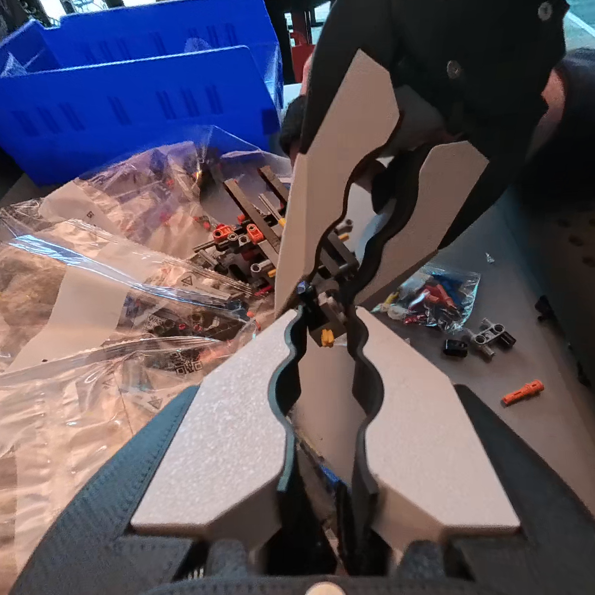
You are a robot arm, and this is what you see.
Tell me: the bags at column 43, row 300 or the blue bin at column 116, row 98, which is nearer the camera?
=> The bags.
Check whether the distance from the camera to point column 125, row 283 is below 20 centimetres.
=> No.
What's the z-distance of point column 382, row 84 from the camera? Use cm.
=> 14.6 centimetres.
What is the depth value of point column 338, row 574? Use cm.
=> 15.0 centimetres.
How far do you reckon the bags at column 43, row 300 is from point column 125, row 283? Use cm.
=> 6.3 centimetres.
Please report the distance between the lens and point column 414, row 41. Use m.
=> 0.143 metres.
